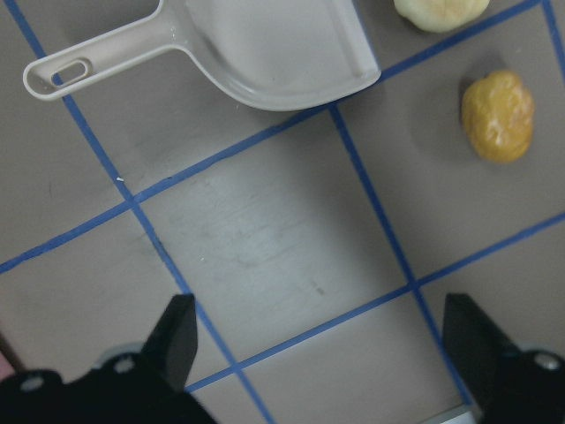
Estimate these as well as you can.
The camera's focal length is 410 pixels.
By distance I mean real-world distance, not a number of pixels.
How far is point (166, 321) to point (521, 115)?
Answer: The distance of point (166, 321) from point (521, 115) is about 39.1 centimeters.
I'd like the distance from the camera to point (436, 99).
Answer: Looking through the camera, point (436, 99) is about 44.6 centimeters away.
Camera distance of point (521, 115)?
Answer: The camera depth at point (521, 115) is 38.6 centimeters.
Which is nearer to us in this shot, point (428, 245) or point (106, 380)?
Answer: Comparing point (428, 245) and point (106, 380), the smaller distance from the camera belongs to point (106, 380).
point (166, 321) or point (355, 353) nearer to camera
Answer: When point (166, 321) and point (355, 353) are compared by distance to the camera, the closer is point (166, 321).
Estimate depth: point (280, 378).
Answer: The estimated depth of point (280, 378) from the camera is 48.7 centimeters.
